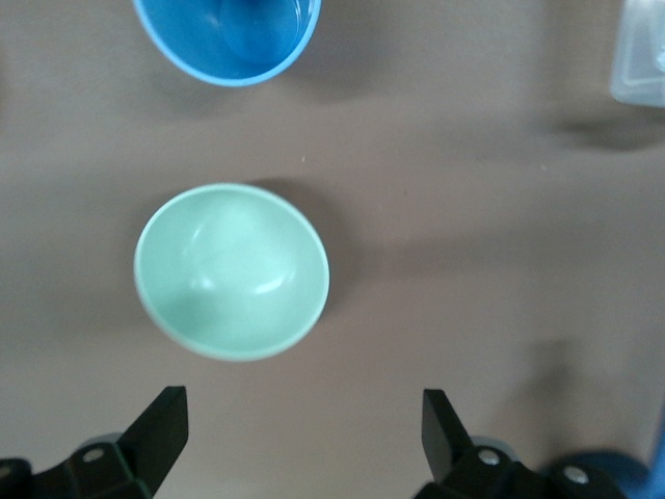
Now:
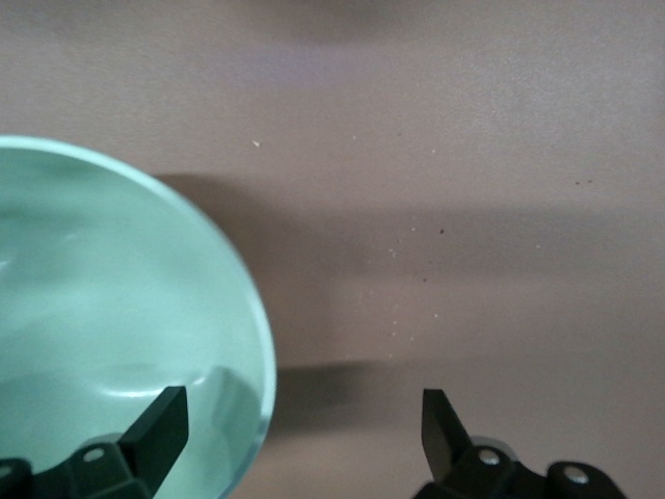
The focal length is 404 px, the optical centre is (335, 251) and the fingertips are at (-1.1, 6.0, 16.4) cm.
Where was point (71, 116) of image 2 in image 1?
[209, 159]
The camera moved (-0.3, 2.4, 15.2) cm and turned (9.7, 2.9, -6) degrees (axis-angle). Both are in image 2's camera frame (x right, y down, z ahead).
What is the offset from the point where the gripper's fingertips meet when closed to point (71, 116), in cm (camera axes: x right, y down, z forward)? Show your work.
Match in image 1: (209, 159)
Lens distortion: small
Corrected for the turn = (209, 159) rotated by (-9.7, -2.9, 6) degrees = (197, 214)
Parallax in x = 197 - 71 = 126 px
Pixels from centre = 197 - 335 = -138 px
Depth = (focal length * move right - pixels from centre * move ahead) / parallax = (404 * (-0.3) - (-138) * 15.2) / 126 = (-121.2 - (-2097.6)) / 126 = 1976.4 / 126 = 15.7 cm
Right of the camera: about -10.4 cm
Down from the camera: about -5.3 cm
From the fingertips = (right, down, depth) - fingertips = (-10.4, -5.3, 15.7) - (-1.1, 6.0, 16.4) = (-9.3, -11.3, -0.7) cm
Would the fingertips close on that exact spot? no
